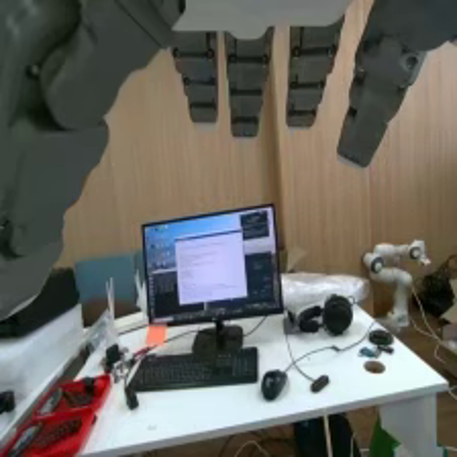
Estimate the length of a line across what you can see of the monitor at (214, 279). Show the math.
Actual size ~ 50.6 cm
Opposite edges: (148, 286), (278, 273)
Size in the image = sqrt((278 - 148)**2 + (286 - 273)**2) = 131 px
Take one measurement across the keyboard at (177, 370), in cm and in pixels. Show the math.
Actual size ~ 41.8 cm
Opposite edges: (134, 374), (256, 364)
Size in the image = sqrt((256 - 134)**2 + (374 - 364)**2) = 122 px
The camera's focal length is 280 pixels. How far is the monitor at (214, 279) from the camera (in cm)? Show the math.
Depth = focal length * actual size / size in the image = 280 * 50.6 / 131 = 108.2 cm
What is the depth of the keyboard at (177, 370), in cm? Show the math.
Depth = focal length * actual size / size in the image = 280 * 41.8 / 122 = 95.9 cm
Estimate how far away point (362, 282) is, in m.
1.200
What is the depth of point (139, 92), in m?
2.567
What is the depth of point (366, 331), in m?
1.026
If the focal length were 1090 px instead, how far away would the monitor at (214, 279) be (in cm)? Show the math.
Depth = focal length * actual size / size in the image = 1090 * 50.6 / 131 = 421.0 cm
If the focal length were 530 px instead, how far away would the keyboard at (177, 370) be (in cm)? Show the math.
Depth = focal length * actual size / size in the image = 530 * 41.8 / 122 = 181.6 cm
